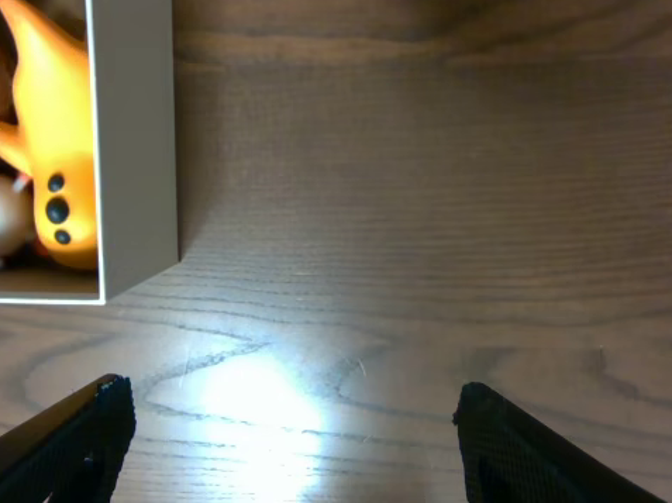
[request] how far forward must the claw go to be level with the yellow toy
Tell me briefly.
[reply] The yellow toy: 6.8 inches.
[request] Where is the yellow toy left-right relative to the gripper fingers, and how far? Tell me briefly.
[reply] Around 5.3 inches left.
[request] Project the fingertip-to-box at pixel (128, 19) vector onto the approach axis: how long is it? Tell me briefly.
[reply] 7.2 inches in the pointing direction.
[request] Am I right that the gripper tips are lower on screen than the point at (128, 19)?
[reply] Yes.
